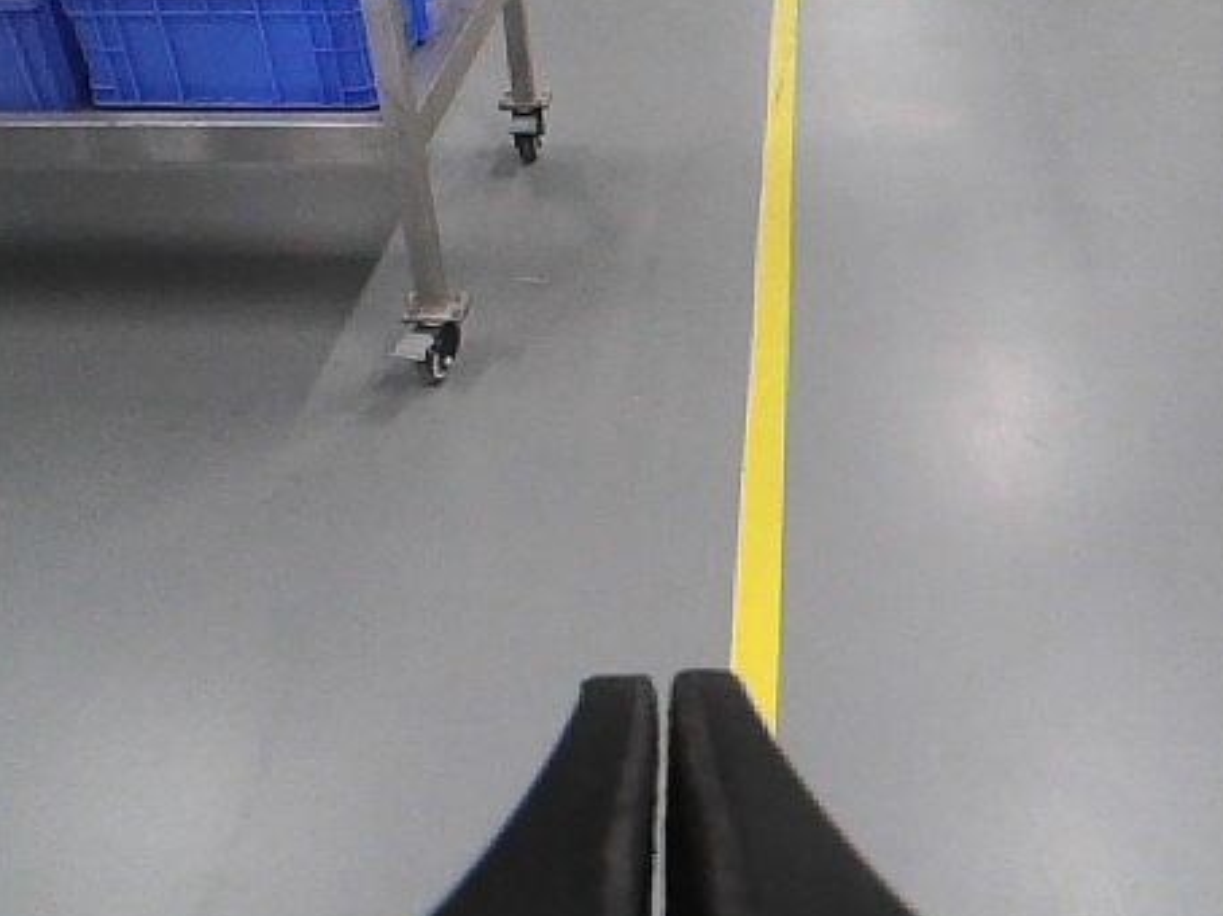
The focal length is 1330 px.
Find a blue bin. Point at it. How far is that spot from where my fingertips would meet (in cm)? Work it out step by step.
Where the fingertips would meet: at (659, 771), depth ≈ 12.0 cm
Blue bin: at (219, 12), depth ≈ 173.8 cm
Ahead = object depth − fingertip depth = 173.8 − 12.0 = 161.8 cm
Right of the fingertips ≈ -57.1 cm
Down from the fingertips ≈ -58.8 cm
Distance = √(ahead² + right² + down²) = √(161.8² + (-57.1)² + (-58.8)²) = 181.4 cm
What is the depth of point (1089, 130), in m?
2.544
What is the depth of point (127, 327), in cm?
212.5
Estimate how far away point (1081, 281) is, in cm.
210.8
